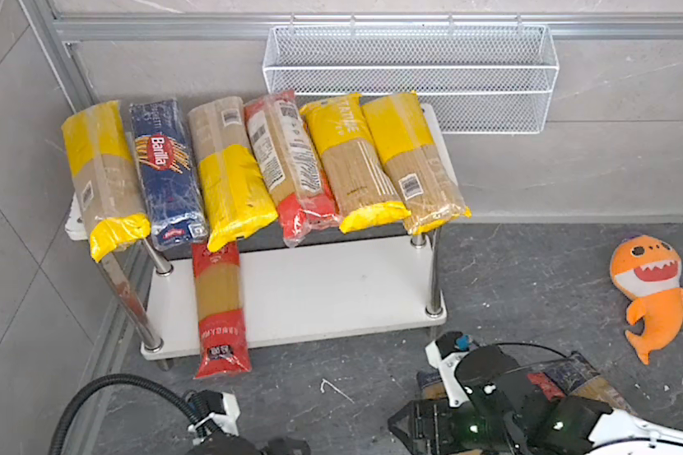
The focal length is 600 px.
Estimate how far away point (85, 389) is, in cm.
53.7
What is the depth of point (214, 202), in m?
0.730
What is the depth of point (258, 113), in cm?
84.1
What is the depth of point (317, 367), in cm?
102.0
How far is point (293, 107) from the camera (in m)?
0.854
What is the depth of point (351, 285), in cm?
106.5
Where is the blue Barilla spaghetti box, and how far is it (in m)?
(174, 204), 0.709 m
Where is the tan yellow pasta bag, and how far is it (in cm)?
(237, 198), 72.9 cm
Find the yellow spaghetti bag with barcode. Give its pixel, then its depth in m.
(425, 188), 0.739 m
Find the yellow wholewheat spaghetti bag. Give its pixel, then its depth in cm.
(355, 169), 76.2 cm
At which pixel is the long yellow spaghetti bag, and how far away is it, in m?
(115, 217), 0.698 m
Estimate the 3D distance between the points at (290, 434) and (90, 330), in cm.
43.3
